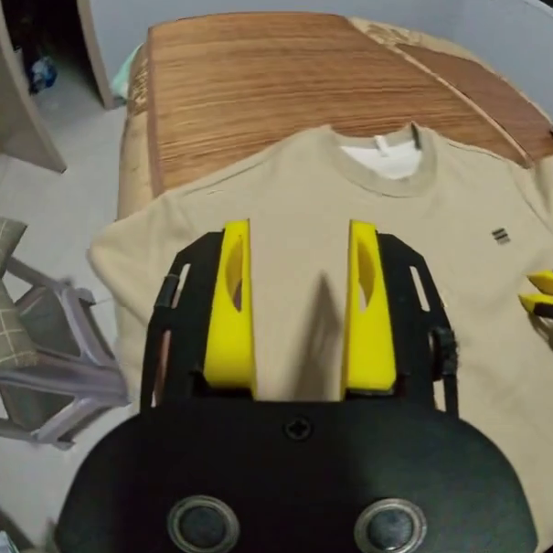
Question: Depth reading at the spot at pixel (x=282, y=301)?
1) 0.250 m
2) 0.176 m
3) 0.355 m
4) 0.503 m
Answer: 1

Question: What margin of depth does the spot at pixel (x=124, y=79) have over the spot at pixel (x=147, y=257)?
1) 1.518 m
2) 0.461 m
3) 2.754 m
4) 0.837 m
Answer: 2

Question: Estimate the camera's range to the spot at pixel (x=406, y=131).
1) 1.630 m
2) 0.375 m
3) 0.782 m
4) 0.180 m
Answer: 2

Question: How far away does the spot at pixel (x=490, y=292) sit from the point where this was shot?
1) 0.275 m
2) 0.403 m
Answer: 1

Question: Estimate the distance that separates the spot at pixel (x=282, y=301) and the spot at pixel (x=178, y=45).
1) 0.511 m
2) 0.780 m
3) 1.193 m
4) 0.334 m
Answer: 2

Question: Of the two, the spot at pixel (x=415, y=22) and the spot at pixel (x=178, y=45), which is closest to the camera?
1) the spot at pixel (x=178, y=45)
2) the spot at pixel (x=415, y=22)
Answer: 1

Question: Please determine how far apart the spot at pixel (x=124, y=79) and the spot at pixel (x=415, y=22) are.
1) 3.071 m
2) 2.157 m
Answer: 2

